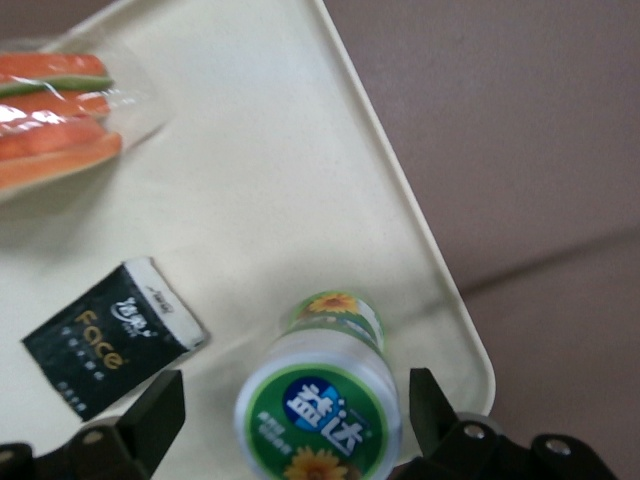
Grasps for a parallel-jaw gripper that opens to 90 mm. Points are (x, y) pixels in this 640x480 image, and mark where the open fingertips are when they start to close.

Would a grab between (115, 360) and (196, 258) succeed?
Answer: No

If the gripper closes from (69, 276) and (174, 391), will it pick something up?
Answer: Yes

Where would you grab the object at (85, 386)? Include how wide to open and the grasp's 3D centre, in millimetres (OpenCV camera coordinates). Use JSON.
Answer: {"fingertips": [[80, 277], [165, 389]], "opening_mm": 75, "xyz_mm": [-109, 50, 206]}

